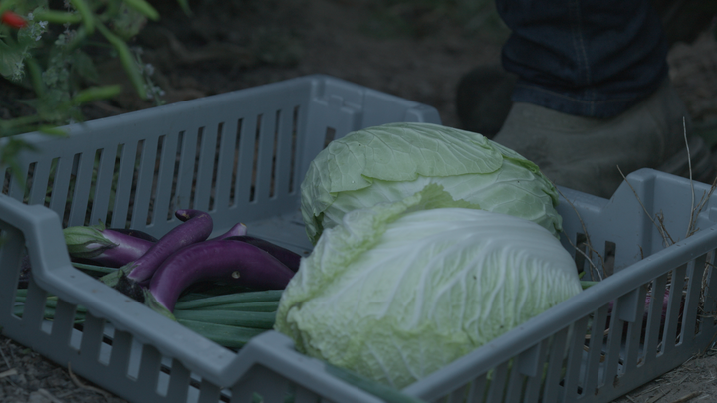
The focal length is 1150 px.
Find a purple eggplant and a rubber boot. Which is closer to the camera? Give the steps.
Purple eggplant: at (214, 269), depth ≈ 110.7 cm
Rubber boot: at (606, 143), depth ≈ 140.5 cm
Depths: 110.7 < 140.5
Closer: purple eggplant
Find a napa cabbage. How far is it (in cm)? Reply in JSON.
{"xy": [421, 286], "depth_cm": 96.3}
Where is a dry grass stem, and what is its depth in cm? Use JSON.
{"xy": [690, 175], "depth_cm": 119.6}
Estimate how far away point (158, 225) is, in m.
1.315
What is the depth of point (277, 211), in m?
1.454
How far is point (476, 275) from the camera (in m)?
0.982
